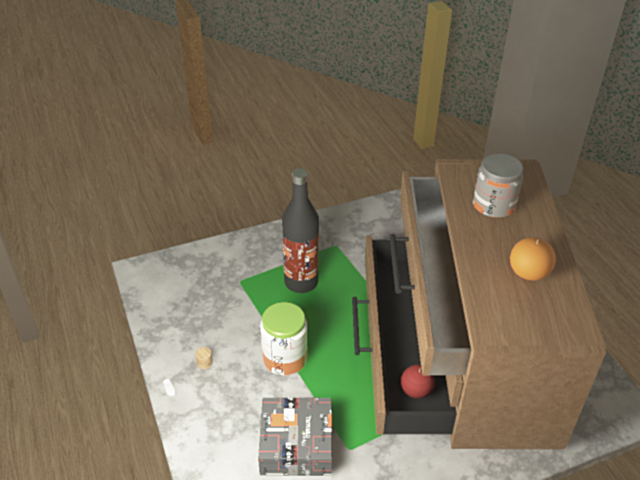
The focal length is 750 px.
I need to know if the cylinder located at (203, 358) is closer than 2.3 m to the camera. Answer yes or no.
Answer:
yes
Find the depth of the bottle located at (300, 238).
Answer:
roughly 1.52 m
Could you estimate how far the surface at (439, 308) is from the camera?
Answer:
roughly 1.35 m
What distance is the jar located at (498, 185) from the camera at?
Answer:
roughly 1.35 m
